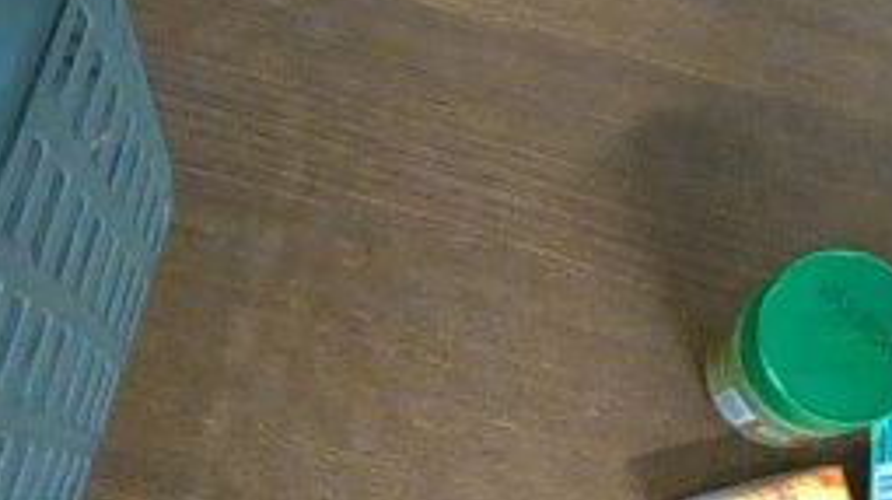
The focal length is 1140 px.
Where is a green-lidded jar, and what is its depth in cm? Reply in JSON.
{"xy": [820, 361], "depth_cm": 42.0}
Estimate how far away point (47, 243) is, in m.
0.318
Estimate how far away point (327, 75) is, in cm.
51.8
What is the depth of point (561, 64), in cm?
52.5
